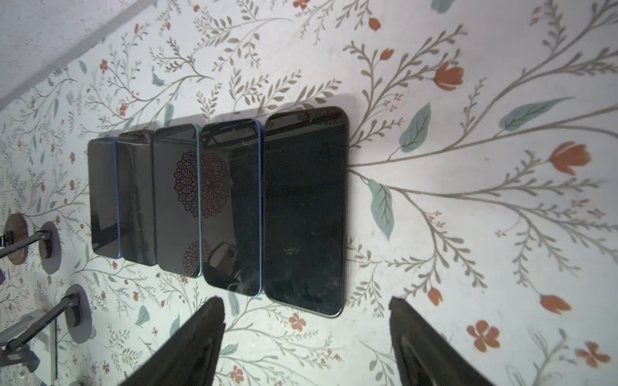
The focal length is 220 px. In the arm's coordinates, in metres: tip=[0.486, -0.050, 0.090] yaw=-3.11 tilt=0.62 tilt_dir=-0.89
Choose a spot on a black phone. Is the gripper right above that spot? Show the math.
Black phone: at (305, 138)
Going straight down, the gripper lands at: (342, 262)
Gap right in the picture ~ -0.027 m
Gap up in the picture ~ 0.087 m
Picture right, in the arm's axes = (cos(yaw), sin(yaw)) = (cos(-3.11), sin(-3.11)) = (-1.000, -0.032)
Picture up, in the arm's axes = (-sin(yaw), cos(yaw)) = (0.032, -1.000)
Move = gap right * picture right + gap up * picture up = -0.027 * (-1.000, -0.032) + 0.087 * (0.032, -1.000) = (0.030, -0.086) m
New position = tip + move = (0.486, -0.050) + (0.030, -0.086) = (0.516, -0.136) m
Distance to move = sqrt(0.030**2 + (-0.086)**2) = 0.091 m
Lined up (within 0.02 m)? 0.091 >= 0.02, so no
